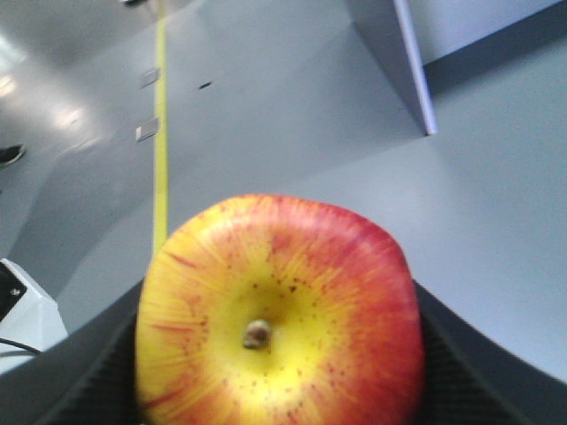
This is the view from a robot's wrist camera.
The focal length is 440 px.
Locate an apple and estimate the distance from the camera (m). [279, 310], 0.09 m
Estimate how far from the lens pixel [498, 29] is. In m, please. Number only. 1.51
